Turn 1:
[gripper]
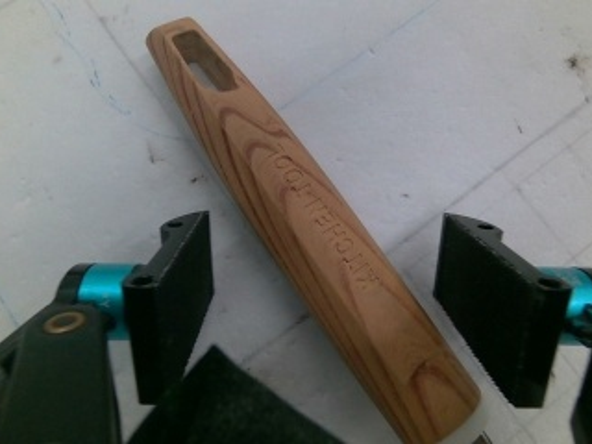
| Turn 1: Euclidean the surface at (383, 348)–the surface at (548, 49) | 102 mm |
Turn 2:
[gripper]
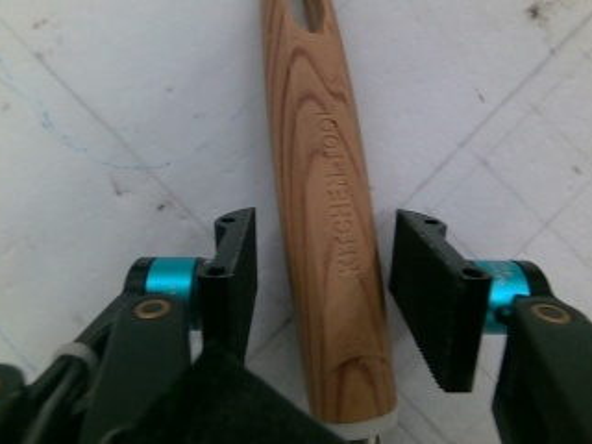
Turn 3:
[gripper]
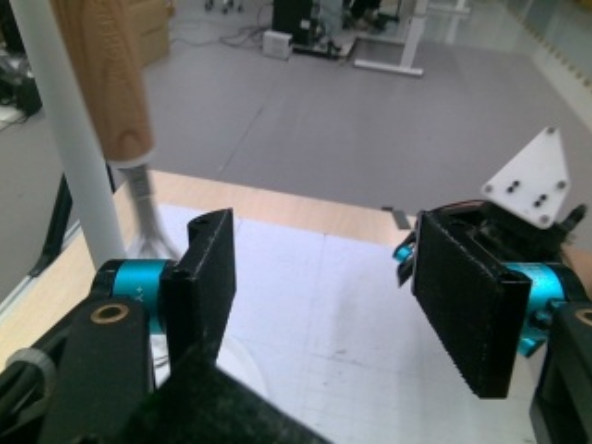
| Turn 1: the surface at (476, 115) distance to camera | 115 mm |
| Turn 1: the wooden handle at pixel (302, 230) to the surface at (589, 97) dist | 95 mm |
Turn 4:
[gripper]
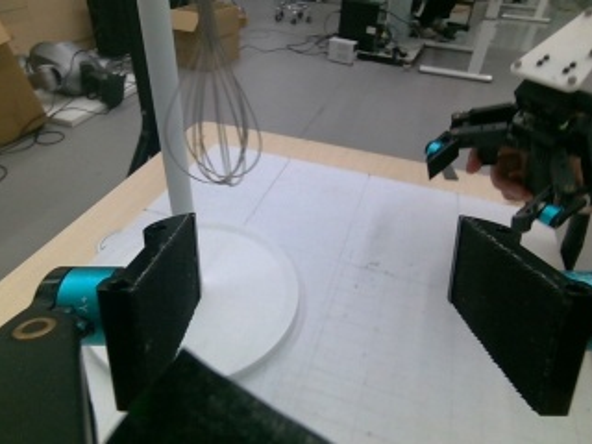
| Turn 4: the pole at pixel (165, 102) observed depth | 283 mm |
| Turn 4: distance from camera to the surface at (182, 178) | 319 mm |
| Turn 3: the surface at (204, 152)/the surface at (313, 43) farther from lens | the surface at (313, 43) |
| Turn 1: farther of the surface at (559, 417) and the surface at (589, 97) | the surface at (589, 97) |
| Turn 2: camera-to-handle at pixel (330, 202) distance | 93 mm |
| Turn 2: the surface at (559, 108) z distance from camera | 108 mm |
